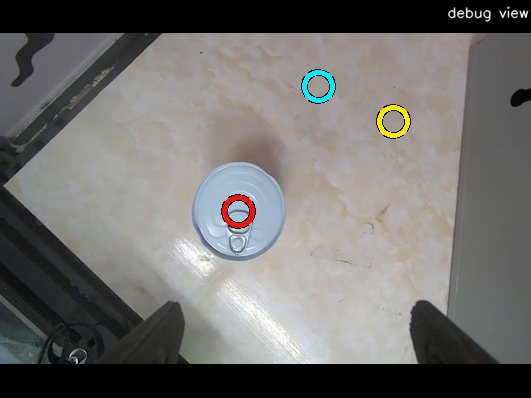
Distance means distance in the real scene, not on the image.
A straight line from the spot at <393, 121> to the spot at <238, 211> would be 19.1 cm long.
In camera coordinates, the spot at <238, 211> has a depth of 20.0 cm.
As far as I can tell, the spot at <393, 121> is 24.9 cm from the camera.
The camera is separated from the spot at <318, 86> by 24.8 cm.
